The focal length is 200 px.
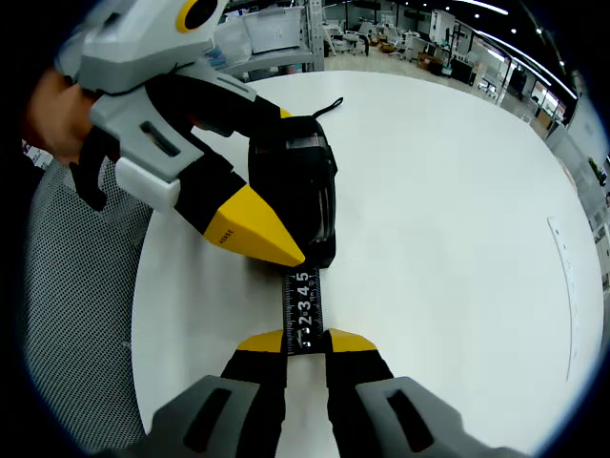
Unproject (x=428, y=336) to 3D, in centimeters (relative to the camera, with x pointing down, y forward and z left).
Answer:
(7.3, 11.5, -8.7)

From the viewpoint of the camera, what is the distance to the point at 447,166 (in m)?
0.19

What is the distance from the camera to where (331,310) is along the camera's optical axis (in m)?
0.13

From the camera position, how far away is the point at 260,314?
0.436 ft

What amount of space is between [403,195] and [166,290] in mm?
236

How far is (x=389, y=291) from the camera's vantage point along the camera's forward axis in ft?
0.44

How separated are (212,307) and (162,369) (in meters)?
0.08

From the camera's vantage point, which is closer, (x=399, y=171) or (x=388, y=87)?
(x=399, y=171)

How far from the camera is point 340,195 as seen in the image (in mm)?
176

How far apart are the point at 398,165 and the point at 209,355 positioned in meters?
0.25

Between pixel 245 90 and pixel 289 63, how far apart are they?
82.8cm

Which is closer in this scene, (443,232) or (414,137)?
(443,232)

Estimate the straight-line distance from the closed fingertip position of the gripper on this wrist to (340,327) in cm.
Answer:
1.8

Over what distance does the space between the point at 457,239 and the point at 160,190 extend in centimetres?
21.4

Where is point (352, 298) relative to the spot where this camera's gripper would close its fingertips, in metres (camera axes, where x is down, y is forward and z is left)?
(-0.018, 0.009, -0.026)

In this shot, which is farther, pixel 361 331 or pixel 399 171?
pixel 399 171

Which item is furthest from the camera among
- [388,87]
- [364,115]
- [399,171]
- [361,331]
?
[388,87]

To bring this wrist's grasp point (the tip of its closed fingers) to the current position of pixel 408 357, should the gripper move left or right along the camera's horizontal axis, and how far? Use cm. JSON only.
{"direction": "right", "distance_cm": 6.6}

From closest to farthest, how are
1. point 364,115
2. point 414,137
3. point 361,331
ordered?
point 361,331 → point 414,137 → point 364,115

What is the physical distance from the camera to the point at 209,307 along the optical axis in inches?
5.37

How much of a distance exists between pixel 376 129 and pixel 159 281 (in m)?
0.30

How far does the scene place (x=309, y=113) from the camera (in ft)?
0.81

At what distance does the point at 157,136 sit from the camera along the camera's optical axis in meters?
0.06

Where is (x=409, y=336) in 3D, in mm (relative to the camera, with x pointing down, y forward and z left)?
(71, 117, -71)

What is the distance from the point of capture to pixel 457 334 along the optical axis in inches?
4.38

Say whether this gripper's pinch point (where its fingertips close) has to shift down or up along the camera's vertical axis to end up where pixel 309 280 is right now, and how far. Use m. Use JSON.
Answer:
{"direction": "up", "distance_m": 0.034}

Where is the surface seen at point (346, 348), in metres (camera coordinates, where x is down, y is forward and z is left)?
(0.053, 0.083, -0.018)
